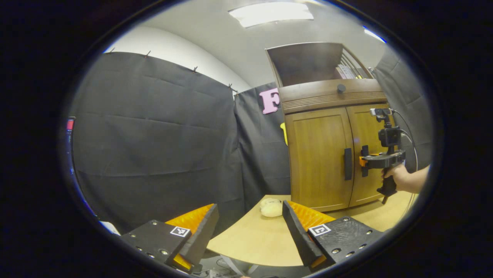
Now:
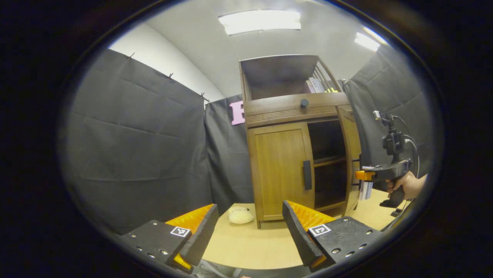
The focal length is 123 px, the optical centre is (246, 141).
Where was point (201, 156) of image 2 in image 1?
[233, 146]
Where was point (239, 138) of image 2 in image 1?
[271, 126]
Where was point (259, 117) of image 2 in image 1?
[296, 103]
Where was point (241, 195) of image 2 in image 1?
[273, 186]
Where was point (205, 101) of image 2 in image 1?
[234, 92]
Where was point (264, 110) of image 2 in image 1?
[300, 96]
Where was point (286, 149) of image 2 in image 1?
[326, 136]
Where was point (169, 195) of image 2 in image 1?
[199, 187]
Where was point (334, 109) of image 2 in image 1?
[370, 96]
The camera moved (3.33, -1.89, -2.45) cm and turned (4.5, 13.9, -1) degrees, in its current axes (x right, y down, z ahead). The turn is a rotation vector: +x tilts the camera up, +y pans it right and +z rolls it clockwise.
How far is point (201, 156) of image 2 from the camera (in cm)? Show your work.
Same point in image 1: (233, 146)
Lens distortion: small
Without the rotation = (233, 146) rotated by (-4.5, -13.9, 1) degrees = (201, 156)
Disparity in x = 201 − 201 = 0 px, too small to triangulate
Depth by eye ≈ 124.0 cm
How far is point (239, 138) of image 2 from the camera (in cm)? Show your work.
Same point in image 1: (271, 126)
Lens distortion: small
Without the rotation = (271, 126) rotated by (-4.5, -13.9, 1) degrees = (241, 136)
Disparity in x = 241 − 239 = 2 px, too small to triangulate
Depth by eye ≈ 128.7 cm
